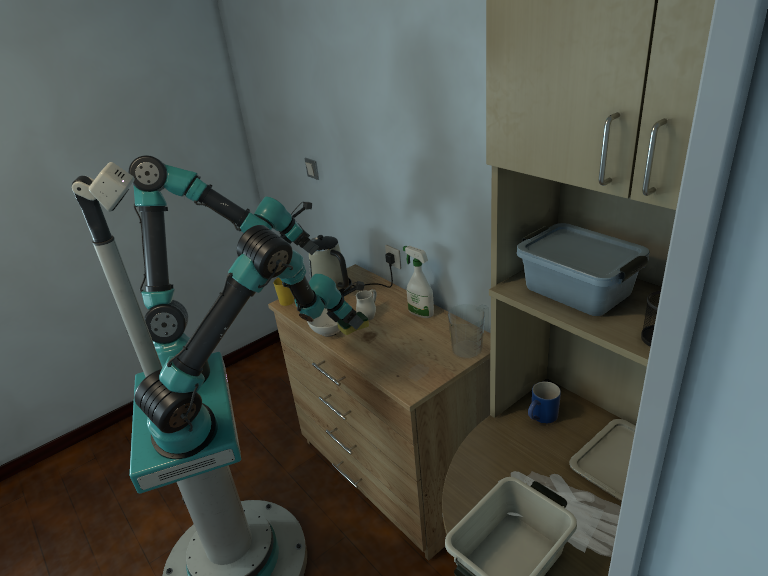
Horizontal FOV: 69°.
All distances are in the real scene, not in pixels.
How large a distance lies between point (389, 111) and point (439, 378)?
0.917 meters

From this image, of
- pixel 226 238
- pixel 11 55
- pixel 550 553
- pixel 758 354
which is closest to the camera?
pixel 758 354

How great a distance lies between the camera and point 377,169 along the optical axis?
2.091 m

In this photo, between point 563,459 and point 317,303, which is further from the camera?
point 317,303

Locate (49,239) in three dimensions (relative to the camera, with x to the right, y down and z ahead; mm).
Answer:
(-1459, -212, 2428)

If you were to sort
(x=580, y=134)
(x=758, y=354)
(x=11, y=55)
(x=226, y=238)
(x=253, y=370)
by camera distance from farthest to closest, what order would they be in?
(x=253, y=370)
(x=226, y=238)
(x=11, y=55)
(x=580, y=134)
(x=758, y=354)

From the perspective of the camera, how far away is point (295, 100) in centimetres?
235.0

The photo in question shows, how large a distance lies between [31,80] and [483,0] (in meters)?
1.811

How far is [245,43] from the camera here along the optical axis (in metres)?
2.489

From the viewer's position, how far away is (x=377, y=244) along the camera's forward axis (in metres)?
2.293

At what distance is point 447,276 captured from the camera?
2.016 metres

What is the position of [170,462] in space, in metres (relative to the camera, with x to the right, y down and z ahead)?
(-0.586, 0.479, 1.528)

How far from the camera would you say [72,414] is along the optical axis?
9.053ft

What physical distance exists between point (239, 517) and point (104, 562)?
0.706m

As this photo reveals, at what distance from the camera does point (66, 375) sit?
2675 millimetres

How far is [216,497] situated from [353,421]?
0.535 m

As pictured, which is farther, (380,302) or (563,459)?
(380,302)

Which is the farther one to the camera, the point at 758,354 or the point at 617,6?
the point at 617,6

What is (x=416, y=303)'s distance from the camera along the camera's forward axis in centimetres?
204.5

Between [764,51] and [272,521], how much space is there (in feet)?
7.674

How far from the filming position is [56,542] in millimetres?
2316

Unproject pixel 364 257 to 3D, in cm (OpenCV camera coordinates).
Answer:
(-8.5, -13.2, 241.4)

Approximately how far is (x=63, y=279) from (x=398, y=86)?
176.5 centimetres
